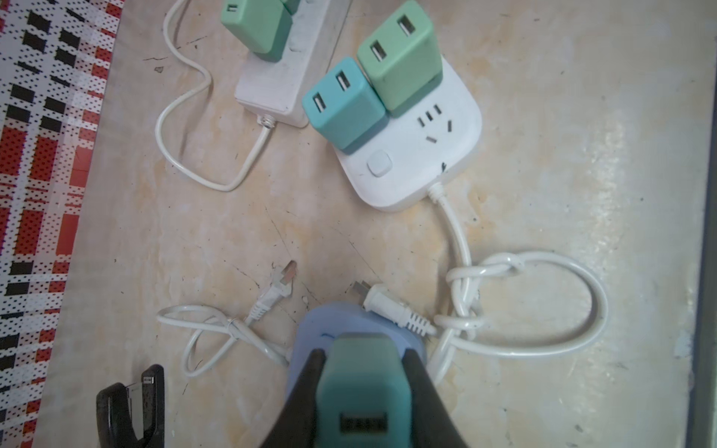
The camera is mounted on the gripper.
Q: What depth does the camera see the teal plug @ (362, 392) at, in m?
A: 0.068 m
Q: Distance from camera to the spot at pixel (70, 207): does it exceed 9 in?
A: yes
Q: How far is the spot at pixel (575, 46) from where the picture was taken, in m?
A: 0.168 m
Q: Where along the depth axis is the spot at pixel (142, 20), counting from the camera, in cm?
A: 39.8 cm
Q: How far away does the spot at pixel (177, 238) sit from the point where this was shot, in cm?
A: 30.9 cm
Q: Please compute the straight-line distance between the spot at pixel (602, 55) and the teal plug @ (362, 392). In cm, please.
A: 23.0 cm
